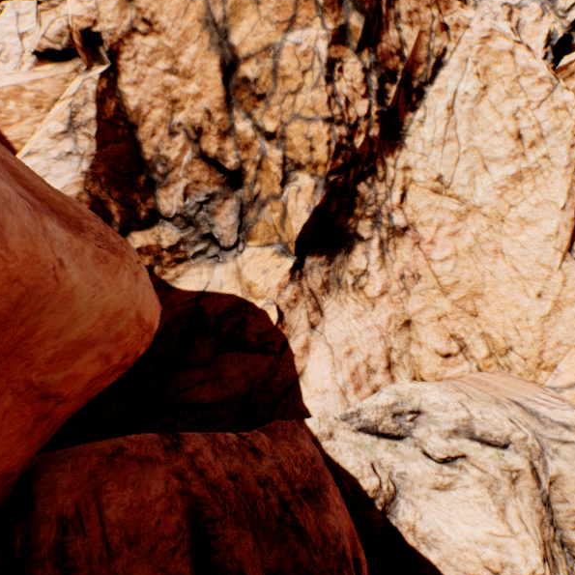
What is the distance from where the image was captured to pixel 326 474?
24.3 ft

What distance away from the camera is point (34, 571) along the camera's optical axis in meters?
4.26

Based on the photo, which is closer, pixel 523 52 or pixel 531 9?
pixel 523 52

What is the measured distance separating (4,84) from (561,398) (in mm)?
28440

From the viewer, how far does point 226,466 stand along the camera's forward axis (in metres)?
6.52

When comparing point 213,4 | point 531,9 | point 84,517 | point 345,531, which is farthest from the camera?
point 531,9

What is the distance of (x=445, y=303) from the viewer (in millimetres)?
13824

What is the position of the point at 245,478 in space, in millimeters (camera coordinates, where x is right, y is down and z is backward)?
(-881, 4073, -6473)

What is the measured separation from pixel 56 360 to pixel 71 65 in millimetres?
21139

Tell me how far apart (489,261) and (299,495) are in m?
13.5

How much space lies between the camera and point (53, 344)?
13.8 feet

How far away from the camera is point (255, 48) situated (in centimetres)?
1291

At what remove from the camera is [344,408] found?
11.0 m

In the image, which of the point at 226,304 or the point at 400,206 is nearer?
the point at 226,304

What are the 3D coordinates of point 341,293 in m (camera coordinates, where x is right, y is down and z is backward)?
(2.60, 0.30, -14.84)

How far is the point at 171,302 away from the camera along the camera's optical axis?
13419 millimetres

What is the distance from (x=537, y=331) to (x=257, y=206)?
13725 mm

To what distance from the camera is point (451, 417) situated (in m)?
9.31

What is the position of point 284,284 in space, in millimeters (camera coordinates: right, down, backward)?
(-120, -106, -13257)

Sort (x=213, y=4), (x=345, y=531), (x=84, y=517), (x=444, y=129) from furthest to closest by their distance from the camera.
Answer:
(x=444, y=129)
(x=213, y=4)
(x=345, y=531)
(x=84, y=517)

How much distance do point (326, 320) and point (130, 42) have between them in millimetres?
15129

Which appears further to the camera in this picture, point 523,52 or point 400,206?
point 523,52

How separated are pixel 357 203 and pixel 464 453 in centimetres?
1037
